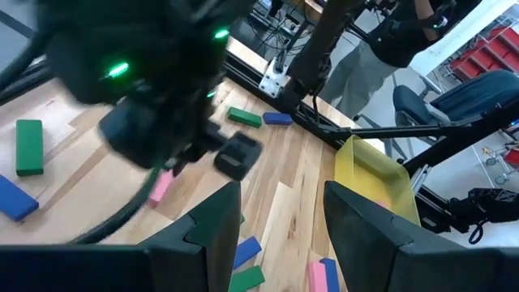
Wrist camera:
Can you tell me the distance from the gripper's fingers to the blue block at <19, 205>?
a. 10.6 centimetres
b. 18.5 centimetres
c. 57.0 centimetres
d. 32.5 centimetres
d.

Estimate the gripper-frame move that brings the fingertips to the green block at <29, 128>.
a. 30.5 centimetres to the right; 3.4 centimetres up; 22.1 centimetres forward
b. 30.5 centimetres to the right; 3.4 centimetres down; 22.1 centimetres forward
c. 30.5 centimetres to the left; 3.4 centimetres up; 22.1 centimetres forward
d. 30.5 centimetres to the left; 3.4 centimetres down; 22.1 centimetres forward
d.

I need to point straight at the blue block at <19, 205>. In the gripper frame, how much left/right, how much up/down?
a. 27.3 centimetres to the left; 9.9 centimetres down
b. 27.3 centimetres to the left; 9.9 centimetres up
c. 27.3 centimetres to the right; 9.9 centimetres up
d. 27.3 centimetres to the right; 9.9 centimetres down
a.

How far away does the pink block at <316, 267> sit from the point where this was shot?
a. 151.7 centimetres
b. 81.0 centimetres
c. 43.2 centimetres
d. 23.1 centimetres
c.

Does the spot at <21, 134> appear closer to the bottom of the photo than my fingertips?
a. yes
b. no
b.

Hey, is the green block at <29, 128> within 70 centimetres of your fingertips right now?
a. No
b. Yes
b.

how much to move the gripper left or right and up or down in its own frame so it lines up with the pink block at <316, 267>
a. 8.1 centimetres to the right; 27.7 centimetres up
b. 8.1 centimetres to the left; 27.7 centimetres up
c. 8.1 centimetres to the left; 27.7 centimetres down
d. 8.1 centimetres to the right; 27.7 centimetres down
d.

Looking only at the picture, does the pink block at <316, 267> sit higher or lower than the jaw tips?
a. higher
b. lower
b.

